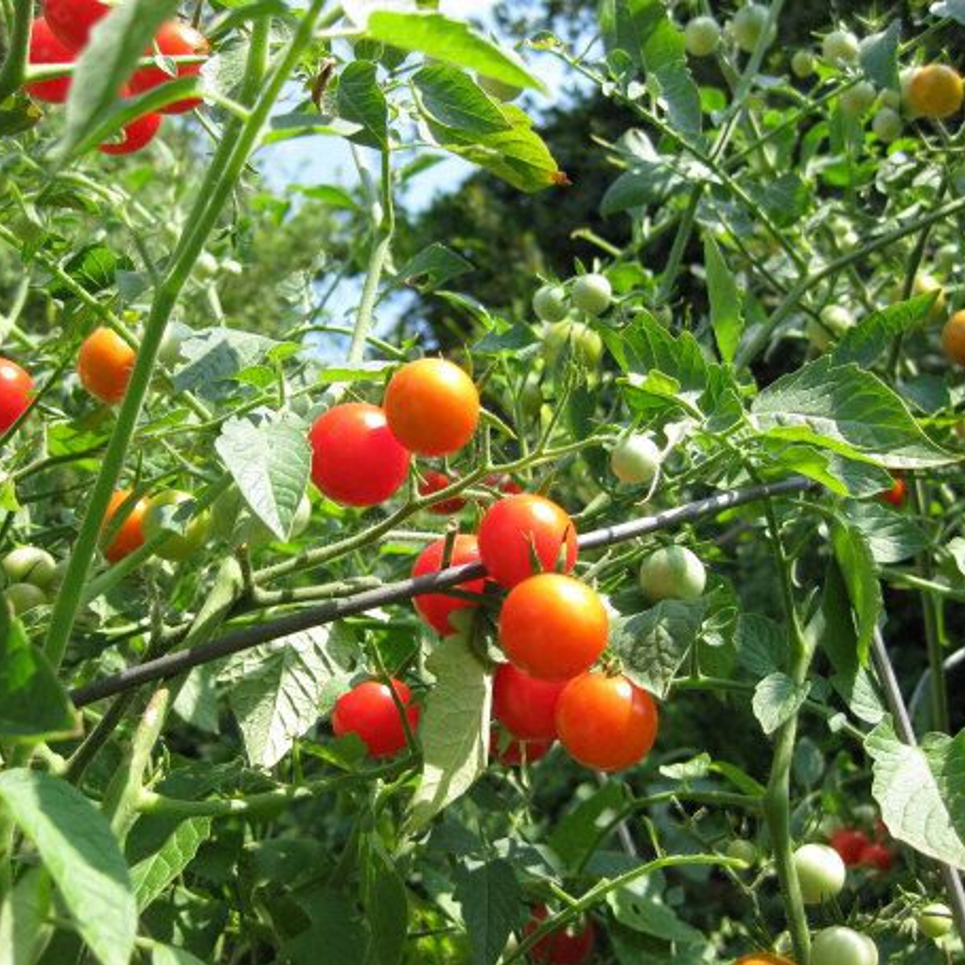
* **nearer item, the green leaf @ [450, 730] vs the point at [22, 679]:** point at [22, 679]
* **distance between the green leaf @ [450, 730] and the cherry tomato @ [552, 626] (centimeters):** 3.9
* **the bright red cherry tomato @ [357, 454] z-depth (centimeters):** 40.1
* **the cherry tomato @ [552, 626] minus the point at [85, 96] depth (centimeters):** 11.3
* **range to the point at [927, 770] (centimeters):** 41.7
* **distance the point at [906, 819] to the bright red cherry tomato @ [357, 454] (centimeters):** 15.9
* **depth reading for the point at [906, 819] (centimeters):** 40.2
